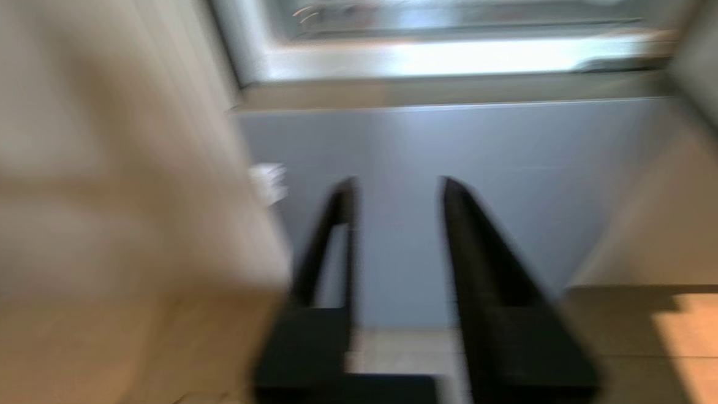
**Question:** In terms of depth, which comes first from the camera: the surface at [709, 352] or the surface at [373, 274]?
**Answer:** Should be the surface at [373, 274].

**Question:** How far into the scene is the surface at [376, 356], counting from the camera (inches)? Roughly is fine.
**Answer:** About 43 in.

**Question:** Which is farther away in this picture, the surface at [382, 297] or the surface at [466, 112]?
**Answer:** The surface at [382, 297] sits farther back.

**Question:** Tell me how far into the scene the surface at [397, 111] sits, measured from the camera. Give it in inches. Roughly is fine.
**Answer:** It's about 20 in away.

